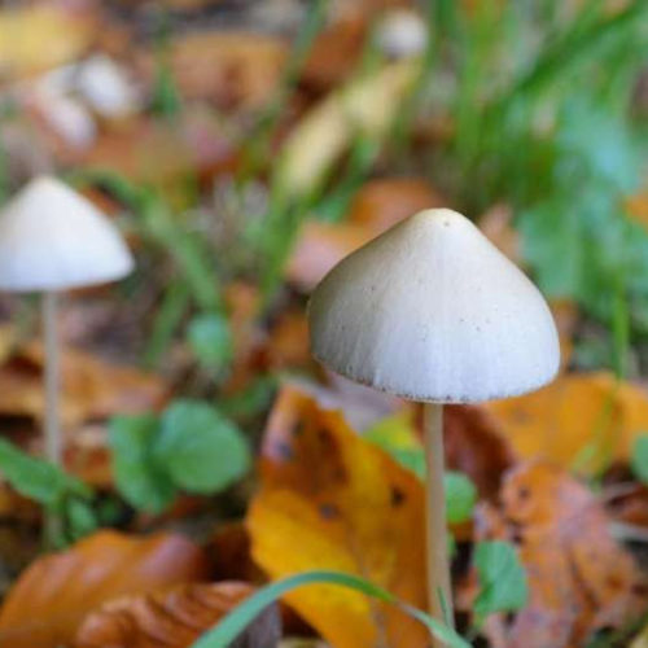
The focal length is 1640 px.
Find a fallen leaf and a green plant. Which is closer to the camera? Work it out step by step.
Fallen leaf: at (357, 226), depth ≈ 30.9 cm
Green plant: at (175, 454), depth ≈ 22.0 cm
Comparison: 22.0 < 30.9
Closer to the camera: green plant
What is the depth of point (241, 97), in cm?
42.1
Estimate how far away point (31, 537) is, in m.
0.23
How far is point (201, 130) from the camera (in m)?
0.37
